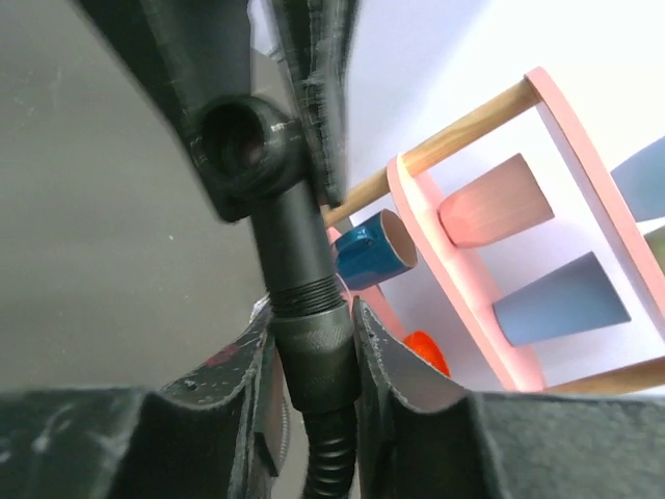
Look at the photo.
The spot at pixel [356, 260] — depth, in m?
0.501
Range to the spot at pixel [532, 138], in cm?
64.8
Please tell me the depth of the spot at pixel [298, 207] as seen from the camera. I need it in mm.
103
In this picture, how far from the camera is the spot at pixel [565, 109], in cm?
35.9
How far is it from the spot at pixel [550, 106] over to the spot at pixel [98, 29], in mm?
385
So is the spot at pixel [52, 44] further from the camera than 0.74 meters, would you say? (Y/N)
N
